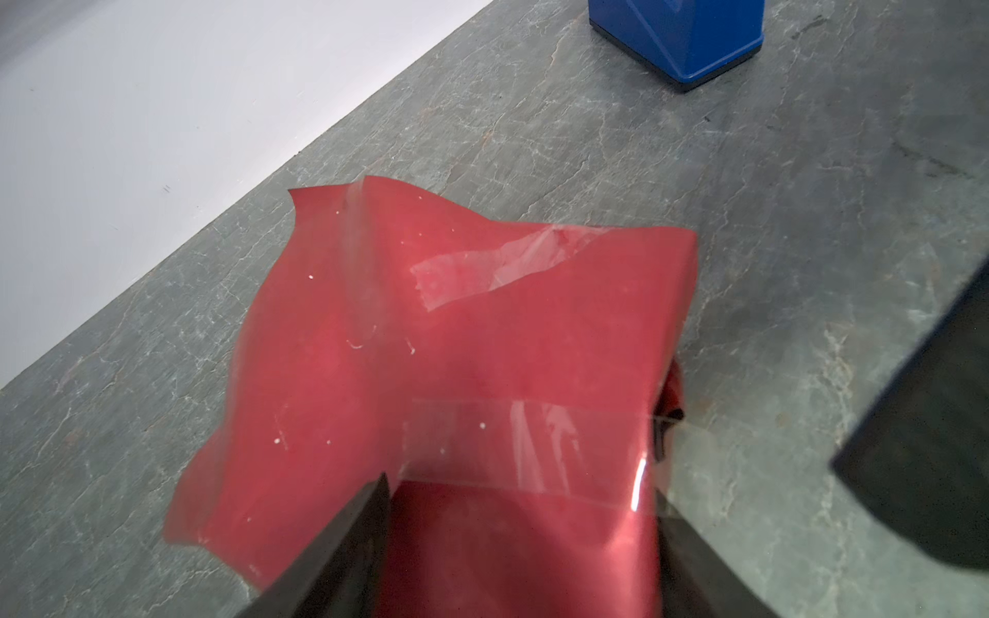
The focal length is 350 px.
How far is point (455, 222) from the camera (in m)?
0.130
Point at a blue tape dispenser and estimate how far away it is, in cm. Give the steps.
Position in the image: (681, 37)
Edges: (619, 45), (761, 45)
Size in the image = 761 − 619 = 142 px
Actual size ≈ 10.2 cm
Depth = focal length × actual size / size in the image = 350 × 10.2 / 142 = 25.1 cm
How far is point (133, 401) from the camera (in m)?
0.286
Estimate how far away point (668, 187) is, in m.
0.218
